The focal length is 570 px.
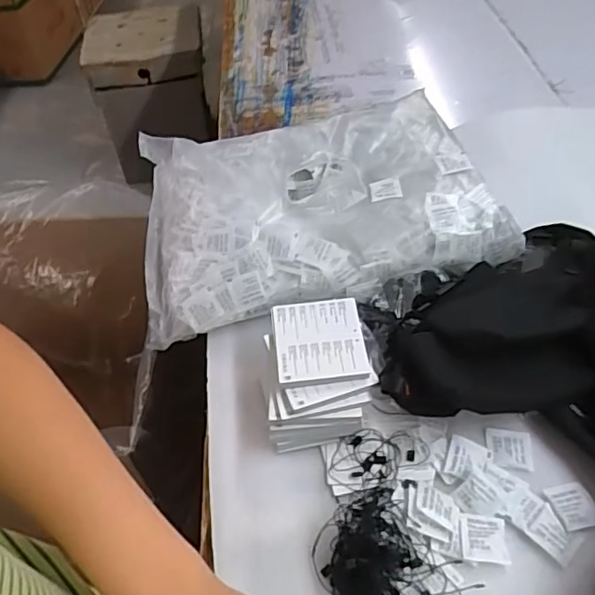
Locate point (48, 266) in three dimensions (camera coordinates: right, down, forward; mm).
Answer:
(-501, -63, 1141)

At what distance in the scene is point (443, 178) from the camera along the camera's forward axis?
757 millimetres

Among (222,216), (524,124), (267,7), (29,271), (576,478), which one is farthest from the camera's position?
(267,7)

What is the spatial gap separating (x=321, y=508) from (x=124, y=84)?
1841mm

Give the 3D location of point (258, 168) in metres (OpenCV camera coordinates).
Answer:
(-0.055, -0.180, 0.790)

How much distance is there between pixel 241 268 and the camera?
2.211 feet

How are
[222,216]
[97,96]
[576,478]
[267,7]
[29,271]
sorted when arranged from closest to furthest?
1. [576,478]
2. [222,216]
3. [29,271]
4. [267,7]
5. [97,96]

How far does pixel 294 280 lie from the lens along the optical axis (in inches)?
26.65

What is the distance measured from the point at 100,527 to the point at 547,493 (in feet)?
1.37

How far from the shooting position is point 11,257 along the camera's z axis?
114.8 centimetres

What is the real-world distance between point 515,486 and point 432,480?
0.08 meters

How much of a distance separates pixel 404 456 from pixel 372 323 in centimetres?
15.6

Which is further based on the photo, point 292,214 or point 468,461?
point 292,214

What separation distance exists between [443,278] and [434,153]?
21.7 cm

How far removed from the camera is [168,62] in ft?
6.19

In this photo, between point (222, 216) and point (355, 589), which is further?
point (222, 216)

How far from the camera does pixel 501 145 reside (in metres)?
1.06

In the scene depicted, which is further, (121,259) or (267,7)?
(267,7)

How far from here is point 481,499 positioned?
540 mm

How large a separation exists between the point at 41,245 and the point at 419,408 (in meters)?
0.86

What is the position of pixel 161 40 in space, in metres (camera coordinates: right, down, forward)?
(-0.497, -0.944, 2.065)

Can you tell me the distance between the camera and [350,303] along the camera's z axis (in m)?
0.64

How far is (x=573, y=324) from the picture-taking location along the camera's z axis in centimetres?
58.3
